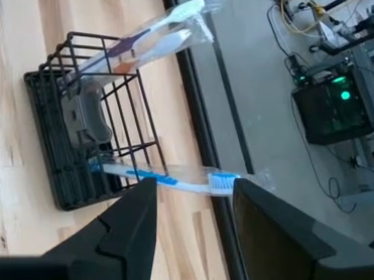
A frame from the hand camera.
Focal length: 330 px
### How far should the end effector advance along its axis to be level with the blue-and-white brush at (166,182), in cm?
17.2 cm

